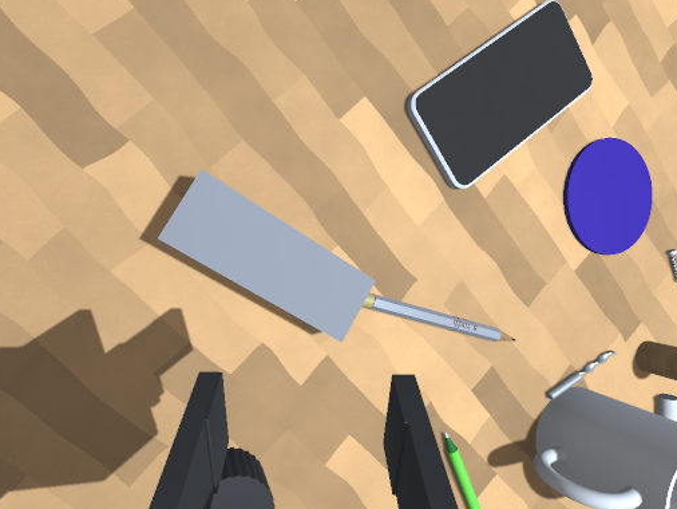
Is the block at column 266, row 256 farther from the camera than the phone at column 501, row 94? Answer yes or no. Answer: No.
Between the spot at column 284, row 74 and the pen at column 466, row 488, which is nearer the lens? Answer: The spot at column 284, row 74.
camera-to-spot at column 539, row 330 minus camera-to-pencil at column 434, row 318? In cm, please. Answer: Roughly 4.6 cm.
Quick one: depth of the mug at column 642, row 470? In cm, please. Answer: Roughly 25.5 cm.
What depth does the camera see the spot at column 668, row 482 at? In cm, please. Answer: Roughly 24.3 cm.
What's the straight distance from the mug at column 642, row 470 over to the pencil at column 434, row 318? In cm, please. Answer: Roughly 15.0 cm.
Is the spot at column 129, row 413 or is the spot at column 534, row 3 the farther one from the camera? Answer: The spot at column 534, row 3.
